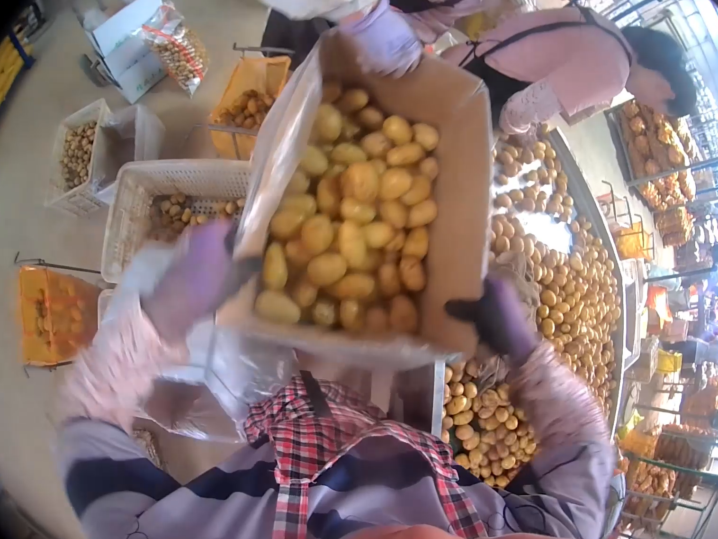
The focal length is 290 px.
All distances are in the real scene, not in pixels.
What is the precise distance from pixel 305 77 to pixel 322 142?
0.132 meters

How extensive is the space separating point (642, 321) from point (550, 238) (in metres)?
2.372

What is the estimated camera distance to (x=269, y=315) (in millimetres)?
380

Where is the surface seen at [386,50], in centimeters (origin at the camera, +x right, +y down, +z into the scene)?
(2.9, -27.1, 28.4)

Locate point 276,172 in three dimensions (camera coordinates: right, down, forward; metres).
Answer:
(-0.082, -0.095, 0.267)

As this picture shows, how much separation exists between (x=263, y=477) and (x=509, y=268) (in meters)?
0.595

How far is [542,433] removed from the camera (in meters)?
0.275

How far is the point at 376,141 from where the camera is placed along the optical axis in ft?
1.435

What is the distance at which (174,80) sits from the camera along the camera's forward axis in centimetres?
109.8

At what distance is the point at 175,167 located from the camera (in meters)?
0.700

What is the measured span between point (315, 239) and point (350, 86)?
0.868 feet

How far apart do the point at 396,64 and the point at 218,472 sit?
0.494 metres

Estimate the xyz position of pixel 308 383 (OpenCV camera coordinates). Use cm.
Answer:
(-11.5, 25.5, 61.1)

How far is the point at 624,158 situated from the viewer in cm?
200.0

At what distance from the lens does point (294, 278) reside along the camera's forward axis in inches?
16.15

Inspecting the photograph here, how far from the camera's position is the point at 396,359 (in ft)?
0.921

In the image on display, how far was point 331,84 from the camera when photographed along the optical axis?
0.400 meters
